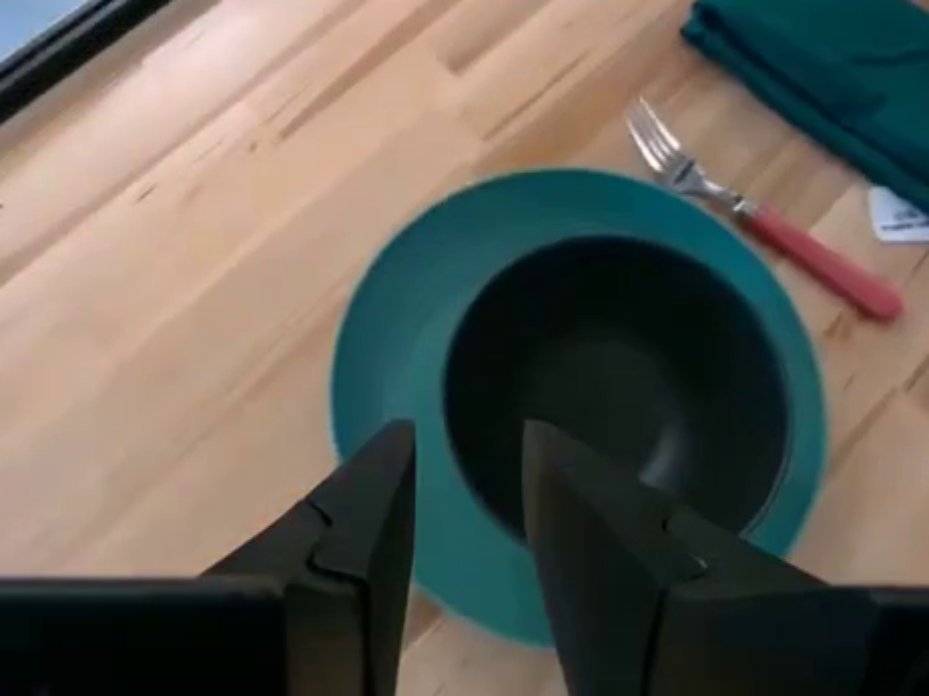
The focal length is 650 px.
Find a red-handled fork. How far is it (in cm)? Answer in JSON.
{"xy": [871, 295], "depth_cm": 37.0}
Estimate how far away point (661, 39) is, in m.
0.432
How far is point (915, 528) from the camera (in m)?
0.339
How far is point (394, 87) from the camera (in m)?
0.425
